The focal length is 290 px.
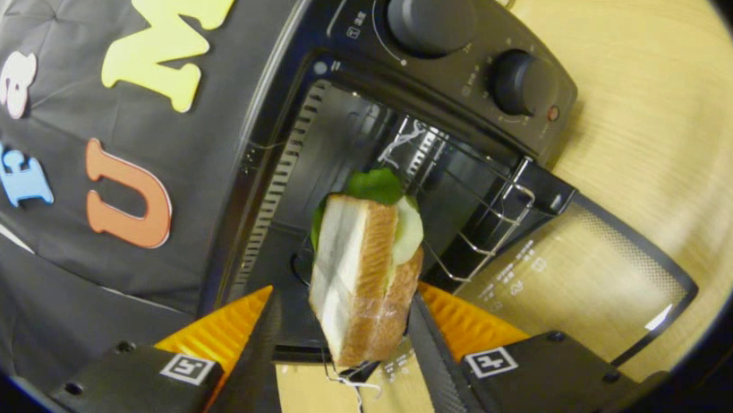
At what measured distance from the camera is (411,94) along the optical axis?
113 mm

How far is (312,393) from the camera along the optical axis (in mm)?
361

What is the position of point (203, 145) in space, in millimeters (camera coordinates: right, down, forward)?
(-337, -140, 529)

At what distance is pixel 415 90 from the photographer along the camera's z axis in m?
0.111

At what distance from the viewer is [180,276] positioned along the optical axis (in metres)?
0.685

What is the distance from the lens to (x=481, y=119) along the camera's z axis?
0.125 m

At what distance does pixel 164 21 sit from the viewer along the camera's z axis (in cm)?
37.9

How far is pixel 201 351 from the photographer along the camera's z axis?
0.076m

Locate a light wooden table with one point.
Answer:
(653, 70)

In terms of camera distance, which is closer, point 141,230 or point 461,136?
point 461,136

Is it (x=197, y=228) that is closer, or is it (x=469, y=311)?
(x=469, y=311)

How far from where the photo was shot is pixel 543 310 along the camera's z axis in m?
0.156

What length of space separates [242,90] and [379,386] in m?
0.584

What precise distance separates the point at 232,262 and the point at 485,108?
0.154 m

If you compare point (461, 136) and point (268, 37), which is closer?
point (461, 136)

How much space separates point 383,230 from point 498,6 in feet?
0.424

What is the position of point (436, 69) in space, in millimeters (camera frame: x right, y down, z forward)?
(30, -64, 106)

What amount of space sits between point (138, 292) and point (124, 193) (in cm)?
40.9
